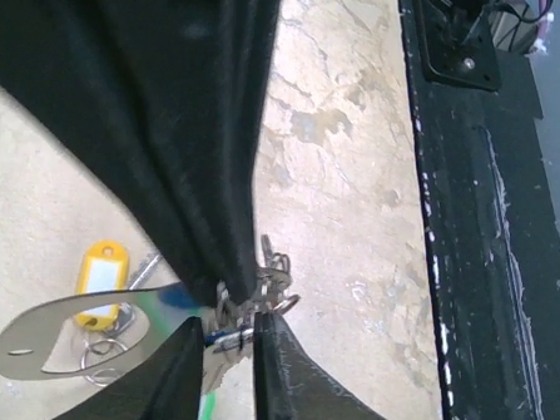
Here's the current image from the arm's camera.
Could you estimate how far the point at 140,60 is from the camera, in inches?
Maybe 3.1 inches.
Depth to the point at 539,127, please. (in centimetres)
Its depth is about 45.3 centimetres.
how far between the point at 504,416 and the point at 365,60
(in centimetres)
I'd say 26.9 centimetres.
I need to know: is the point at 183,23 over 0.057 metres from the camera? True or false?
true
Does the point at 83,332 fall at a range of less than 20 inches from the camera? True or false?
true
